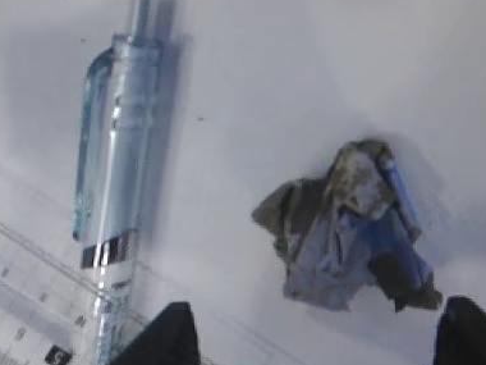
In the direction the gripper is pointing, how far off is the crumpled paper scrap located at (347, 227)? Around 1.6 centimetres
